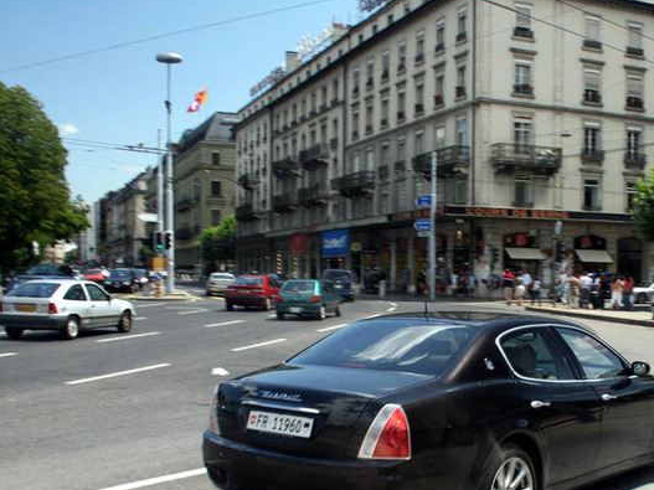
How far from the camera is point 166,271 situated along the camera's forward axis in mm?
41937

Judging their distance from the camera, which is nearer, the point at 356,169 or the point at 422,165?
the point at 422,165

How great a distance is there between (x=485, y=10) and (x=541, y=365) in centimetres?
4205

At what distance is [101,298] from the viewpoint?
1862 cm

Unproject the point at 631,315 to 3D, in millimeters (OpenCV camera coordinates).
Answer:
(11955, 2783, 28306)

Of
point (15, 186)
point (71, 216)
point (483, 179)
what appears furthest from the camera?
point (71, 216)

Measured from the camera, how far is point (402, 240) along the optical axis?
52.1 meters

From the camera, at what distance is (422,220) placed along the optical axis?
40.4m

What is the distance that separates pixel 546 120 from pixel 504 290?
36.9 feet

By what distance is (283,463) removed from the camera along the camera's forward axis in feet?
13.3

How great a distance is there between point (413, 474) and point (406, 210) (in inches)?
1854

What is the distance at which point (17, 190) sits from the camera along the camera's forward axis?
5405 cm

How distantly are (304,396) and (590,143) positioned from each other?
1808 inches

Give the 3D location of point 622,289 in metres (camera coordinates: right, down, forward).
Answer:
(13.17, 1.99, 32.12)

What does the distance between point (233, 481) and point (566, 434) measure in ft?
6.96

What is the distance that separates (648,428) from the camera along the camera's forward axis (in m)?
5.49

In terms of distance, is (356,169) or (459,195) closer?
(459,195)

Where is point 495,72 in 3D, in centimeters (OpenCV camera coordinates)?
(1023, -1046, 4383)

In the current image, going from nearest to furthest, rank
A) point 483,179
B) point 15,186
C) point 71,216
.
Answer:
point 483,179, point 15,186, point 71,216

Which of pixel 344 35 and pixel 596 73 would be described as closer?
pixel 596 73

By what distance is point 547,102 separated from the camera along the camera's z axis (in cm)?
4487

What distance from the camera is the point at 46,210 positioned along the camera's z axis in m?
57.0

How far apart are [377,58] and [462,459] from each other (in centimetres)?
5422
